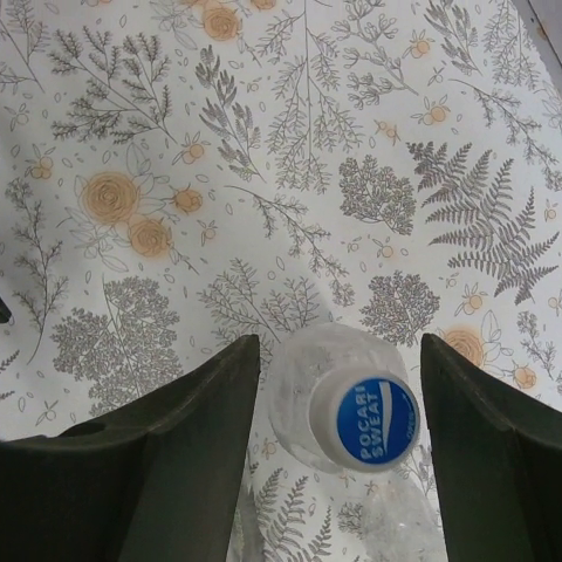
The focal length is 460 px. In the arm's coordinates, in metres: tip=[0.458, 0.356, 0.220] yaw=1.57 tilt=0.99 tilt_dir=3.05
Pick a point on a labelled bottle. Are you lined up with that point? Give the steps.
Labelled bottle: pixel (344, 409)
Spot straight below the gripper: (307, 341)
Offset right in the image ≈ 0.000 m
Offset up in the image ≈ -0.018 m
Image right, in the arm's axes = (cos(yaw), sin(yaw)) = (cos(1.57), sin(1.57)) = (0.001, 1.000)
Image up, in the arm's axes = (-sin(yaw), cos(yaw)) = (-1.000, 0.001)
Move = offset right × image right + offset up × image up = 0.000 × (0.001, 1.000) + (-0.018) × (-1.000, 0.001) = (0.018, 0.000) m
Target = tip + move = (0.458, 0.356) + (0.018, 0.000) = (0.476, 0.356) m
Length of the move = √(0.018² + 0.000²) = 0.018 m
Lined up (within 0.02 m)? 0.018 < 0.02, so yes
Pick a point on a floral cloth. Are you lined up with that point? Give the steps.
Floral cloth: pixel (204, 172)
Spot straight below the gripper: (307, 341)
Offset right in the image ≈ -0.080 m
Offset up in the image ≈ 0.126 m
Image right, in the arm's axes = (cos(yaw), sin(yaw)) = (cos(1.57), sin(1.57)) = (0.001, 1.000)
Image up, in the arm's axes = (-sin(yaw), cos(yaw)) = (-1.000, 0.001)
Move = offset right × image right + offset up × image up = -0.080 × (0.001, 1.000) + 0.126 × (-1.000, 0.001) = (-0.126, -0.080) m
Target = tip + move = (0.458, 0.356) + (-0.126, -0.080) = (0.332, 0.276) m
Length of the move = √((-0.126)² + (-0.080)²) = 0.149 m
Lined up (within 0.02 m)? 0.149 ≥ 0.02, so no
